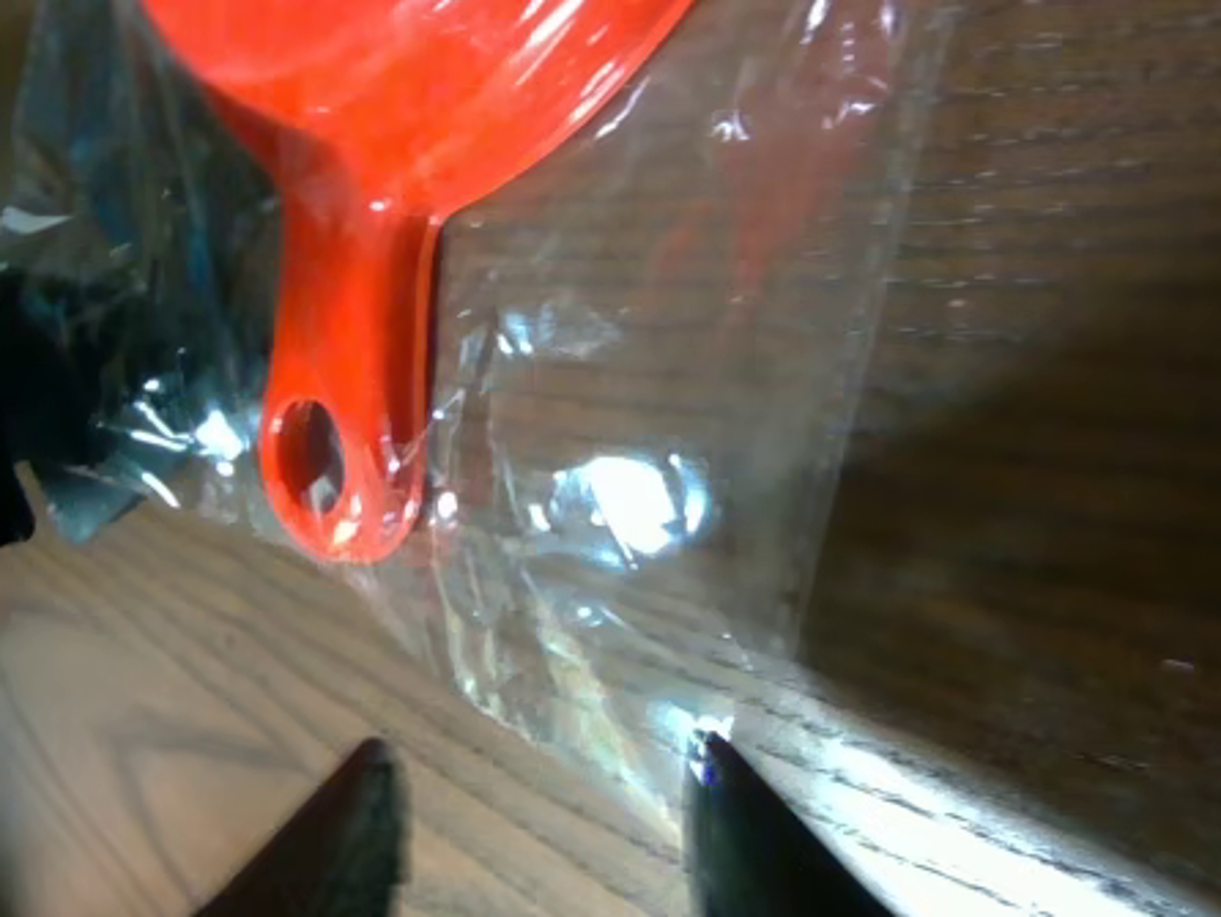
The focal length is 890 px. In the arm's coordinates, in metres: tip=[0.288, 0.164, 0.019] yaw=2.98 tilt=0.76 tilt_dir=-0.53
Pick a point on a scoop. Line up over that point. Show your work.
Scoop: pixel (401, 97)
Spot straight below the gripper: (696, 713)
Offset right in the image ~ -0.045 m
Offset up in the image ~ 0.084 m
Image right, in the arm's axes = (cos(yaw), sin(yaw)) = (cos(2.98), sin(2.98)) = (-0.987, 0.161)
Image up, in the arm's axes = (-sin(yaw), cos(yaw)) = (-0.161, -0.987)
Move = offset right * image right + offset up * image up = -0.045 * (-0.987, 0.161) + 0.084 * (-0.161, -0.987) = (0.031, -0.090) m
Goal = tip + move = (0.288, 0.164) + (0.031, -0.090) = (0.319, 0.074) m
Length of the move = sqrt(0.031**2 + (-0.090)**2) = 0.095 m
Lined up to begin with (within 0.02 m)? 0.095 >= 0.02, so no
